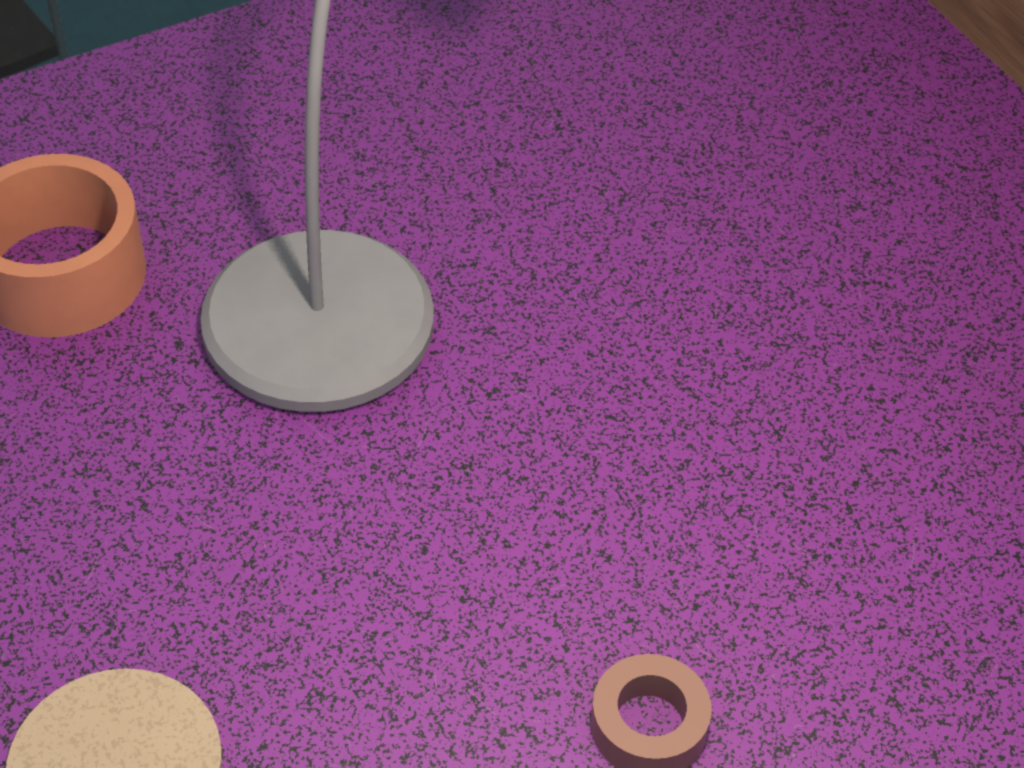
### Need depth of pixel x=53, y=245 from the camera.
Pixel x=53, y=245 sits 104.0 cm from the camera.

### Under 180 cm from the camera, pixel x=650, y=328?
yep

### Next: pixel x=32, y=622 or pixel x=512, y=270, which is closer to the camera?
Of pixel x=32, y=622 and pixel x=512, y=270, the shallower in depth is pixel x=32, y=622.

